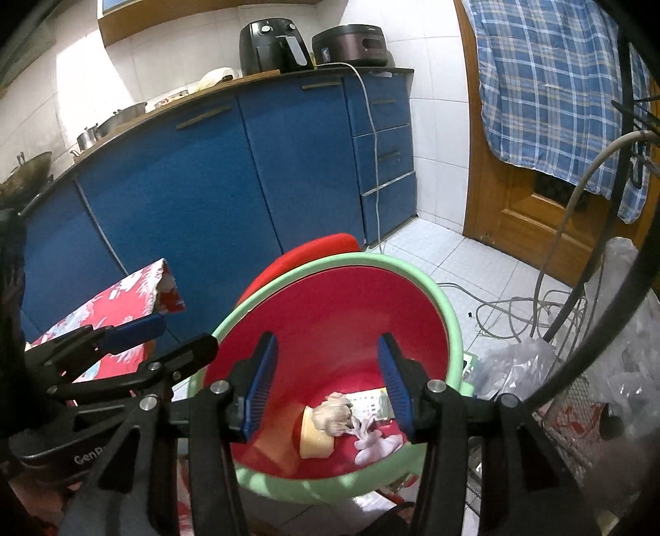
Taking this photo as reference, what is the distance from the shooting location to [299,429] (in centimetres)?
32.8

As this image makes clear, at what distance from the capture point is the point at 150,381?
83mm

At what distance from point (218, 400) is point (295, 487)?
9.0 centimetres

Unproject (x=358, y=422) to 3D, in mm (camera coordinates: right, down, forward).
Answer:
(45, 217, 320)

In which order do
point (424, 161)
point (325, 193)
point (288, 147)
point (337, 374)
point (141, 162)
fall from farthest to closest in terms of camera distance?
point (424, 161) > point (325, 193) > point (288, 147) > point (141, 162) > point (337, 374)

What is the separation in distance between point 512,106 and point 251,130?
0.838 m

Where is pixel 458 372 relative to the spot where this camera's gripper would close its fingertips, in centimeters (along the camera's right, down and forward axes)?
(8.4, 2.8, 1.0)

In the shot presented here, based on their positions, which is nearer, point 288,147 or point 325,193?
point 288,147

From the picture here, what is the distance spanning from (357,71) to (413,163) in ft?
1.734

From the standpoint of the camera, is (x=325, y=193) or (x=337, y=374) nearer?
(x=337, y=374)

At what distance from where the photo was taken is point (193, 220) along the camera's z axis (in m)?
0.578

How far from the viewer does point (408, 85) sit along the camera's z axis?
0.820 meters

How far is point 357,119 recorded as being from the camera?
75.6 cm

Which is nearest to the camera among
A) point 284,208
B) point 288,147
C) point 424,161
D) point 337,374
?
point 337,374

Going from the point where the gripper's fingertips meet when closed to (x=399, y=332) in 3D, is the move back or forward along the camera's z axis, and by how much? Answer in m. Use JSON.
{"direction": "forward", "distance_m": 0.142}

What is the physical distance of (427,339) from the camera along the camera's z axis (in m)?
0.219

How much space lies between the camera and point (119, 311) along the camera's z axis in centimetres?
25.2

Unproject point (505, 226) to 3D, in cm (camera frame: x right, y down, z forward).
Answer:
(73.6, -19.3, 84.6)

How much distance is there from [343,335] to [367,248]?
799mm

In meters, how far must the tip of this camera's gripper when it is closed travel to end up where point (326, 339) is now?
0.208

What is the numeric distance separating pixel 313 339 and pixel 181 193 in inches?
19.26

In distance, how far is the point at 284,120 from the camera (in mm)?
610

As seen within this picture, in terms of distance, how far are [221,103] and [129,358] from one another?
0.588 metres

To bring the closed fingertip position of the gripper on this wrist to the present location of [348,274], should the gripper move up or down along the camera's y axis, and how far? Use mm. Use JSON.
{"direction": "up", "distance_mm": 35}

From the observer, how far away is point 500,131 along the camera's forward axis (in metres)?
0.599

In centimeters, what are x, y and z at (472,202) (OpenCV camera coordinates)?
(61.8, -30.3, 92.5)

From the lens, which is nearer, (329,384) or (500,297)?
(329,384)
